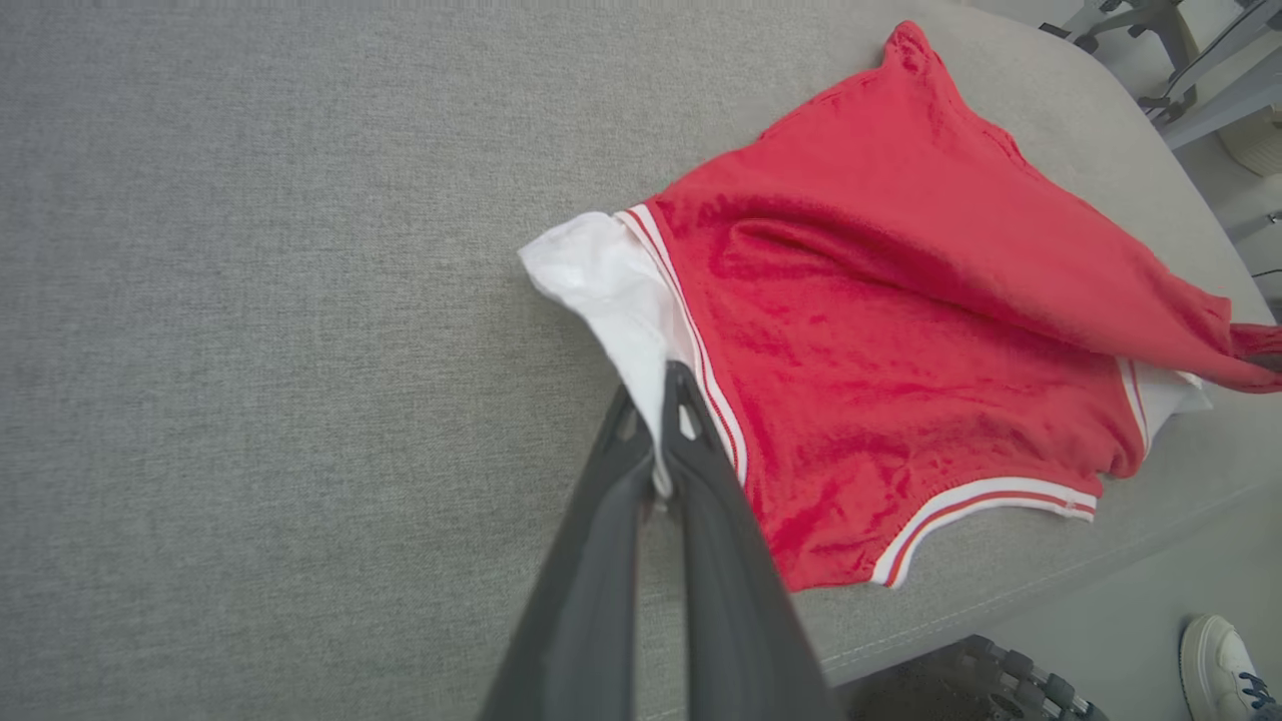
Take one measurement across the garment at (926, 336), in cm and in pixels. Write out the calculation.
Physical size ≈ 23.5 cm
Opposite edges: (781, 120), (1042, 508)
Size in pixels = √((1042 − 781)² + (508 − 120)²) = 468 px
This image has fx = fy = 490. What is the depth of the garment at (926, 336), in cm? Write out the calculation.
Depth = focal length × physical size ÷ size in pixels = 490 × 23.5 ÷ 468 = 24.6 cm
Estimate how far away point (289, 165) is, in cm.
17.9
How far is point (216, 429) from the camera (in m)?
0.147
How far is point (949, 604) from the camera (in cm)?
21.8
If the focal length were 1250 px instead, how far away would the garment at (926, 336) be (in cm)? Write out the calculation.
Depth = focal length × physical size ÷ size in pixels = 1250 × 23.5 ÷ 468 = 62.8 cm
